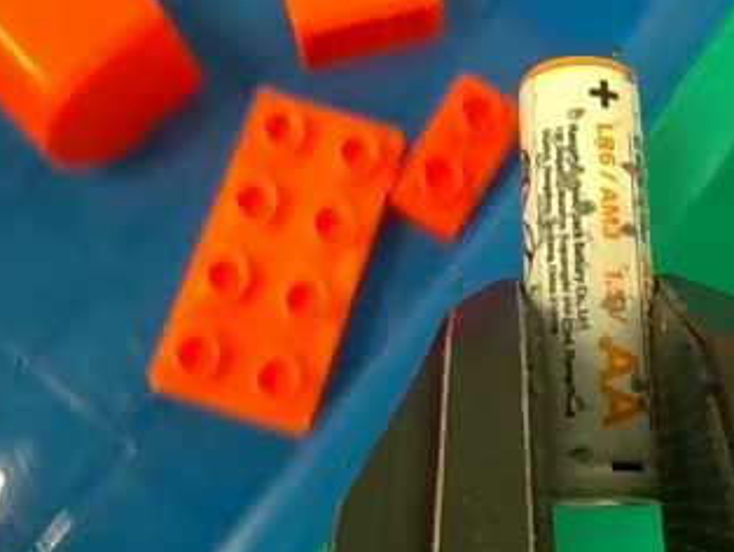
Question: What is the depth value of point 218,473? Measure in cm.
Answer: approx. 18.2 centimetres

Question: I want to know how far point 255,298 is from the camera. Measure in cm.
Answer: approx. 17.7 centimetres

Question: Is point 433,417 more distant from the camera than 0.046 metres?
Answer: yes

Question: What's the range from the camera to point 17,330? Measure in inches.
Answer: approx. 7.6 inches

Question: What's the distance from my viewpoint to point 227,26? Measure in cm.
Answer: approx. 20.7 centimetres

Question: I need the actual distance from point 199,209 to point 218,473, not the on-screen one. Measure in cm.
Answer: approx. 5.4 centimetres

